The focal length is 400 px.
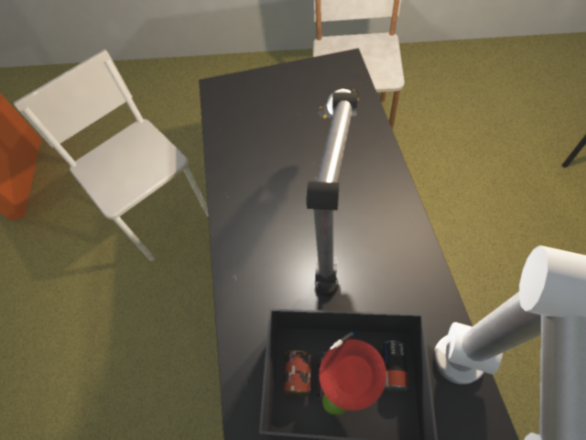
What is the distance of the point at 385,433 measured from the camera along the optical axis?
1064 millimetres

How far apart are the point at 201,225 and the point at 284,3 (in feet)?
5.030

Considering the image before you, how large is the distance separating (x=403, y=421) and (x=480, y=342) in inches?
13.90

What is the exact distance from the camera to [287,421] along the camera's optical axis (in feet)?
3.589

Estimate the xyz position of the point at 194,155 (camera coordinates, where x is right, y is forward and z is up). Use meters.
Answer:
(-0.603, 2.431, 0.395)

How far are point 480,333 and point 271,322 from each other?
505mm

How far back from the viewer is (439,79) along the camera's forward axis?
2.581m

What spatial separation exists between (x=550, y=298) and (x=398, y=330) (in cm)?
65.0

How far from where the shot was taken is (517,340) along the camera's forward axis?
752 millimetres

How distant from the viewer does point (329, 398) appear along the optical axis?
3.277ft

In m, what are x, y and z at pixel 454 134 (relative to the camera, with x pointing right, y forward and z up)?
(0.923, 2.345, 0.491)

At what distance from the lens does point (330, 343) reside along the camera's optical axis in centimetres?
119.1

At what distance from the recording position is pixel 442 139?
91.83 inches

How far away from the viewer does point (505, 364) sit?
5.596 ft

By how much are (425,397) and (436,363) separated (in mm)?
155

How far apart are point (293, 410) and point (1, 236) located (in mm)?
2074

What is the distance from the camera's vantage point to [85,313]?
1.961 metres

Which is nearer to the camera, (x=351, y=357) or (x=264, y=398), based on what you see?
(x=264, y=398)

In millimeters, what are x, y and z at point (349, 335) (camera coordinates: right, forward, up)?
(148, 1068, -303)
